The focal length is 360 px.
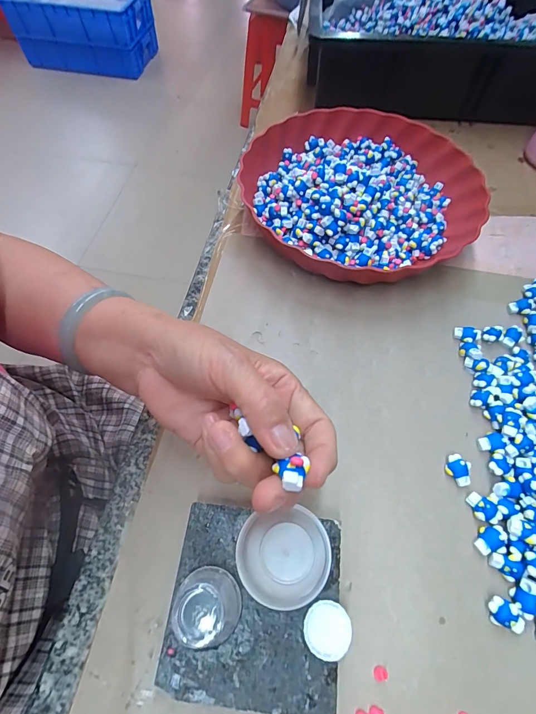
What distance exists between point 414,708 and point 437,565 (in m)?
0.076

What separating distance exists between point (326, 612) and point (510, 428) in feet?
0.616

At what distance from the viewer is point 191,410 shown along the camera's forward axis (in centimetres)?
21.2

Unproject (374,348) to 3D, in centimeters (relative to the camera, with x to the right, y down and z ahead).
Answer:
(9.5, -0.8, 32.0)

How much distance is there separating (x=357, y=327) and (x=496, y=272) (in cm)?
17.0

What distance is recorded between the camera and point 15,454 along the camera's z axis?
197 millimetres

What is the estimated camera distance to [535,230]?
40.4 cm

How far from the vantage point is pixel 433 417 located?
293 millimetres

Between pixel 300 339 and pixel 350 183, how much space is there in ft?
0.551

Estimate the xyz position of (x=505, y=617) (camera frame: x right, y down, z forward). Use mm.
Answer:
(144, 158, 216)

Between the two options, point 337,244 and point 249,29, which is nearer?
point 337,244

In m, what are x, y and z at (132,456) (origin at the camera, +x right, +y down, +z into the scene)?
(-0.104, 0.077, 0.274)

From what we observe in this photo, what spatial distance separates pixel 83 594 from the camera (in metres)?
0.231

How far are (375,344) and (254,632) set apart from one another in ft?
0.759

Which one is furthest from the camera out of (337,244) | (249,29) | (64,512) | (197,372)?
(249,29)

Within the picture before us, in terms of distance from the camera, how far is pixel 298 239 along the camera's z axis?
0.345 m

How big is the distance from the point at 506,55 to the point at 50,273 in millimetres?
590

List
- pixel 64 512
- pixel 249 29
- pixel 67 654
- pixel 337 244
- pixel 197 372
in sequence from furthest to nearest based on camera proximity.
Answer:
pixel 249 29, pixel 337 244, pixel 64 512, pixel 67 654, pixel 197 372

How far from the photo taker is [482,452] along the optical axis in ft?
0.899

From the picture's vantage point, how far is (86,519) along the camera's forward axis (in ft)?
0.930

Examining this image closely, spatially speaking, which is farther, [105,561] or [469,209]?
[469,209]

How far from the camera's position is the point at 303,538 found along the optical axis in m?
0.195

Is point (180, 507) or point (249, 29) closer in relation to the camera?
point (180, 507)
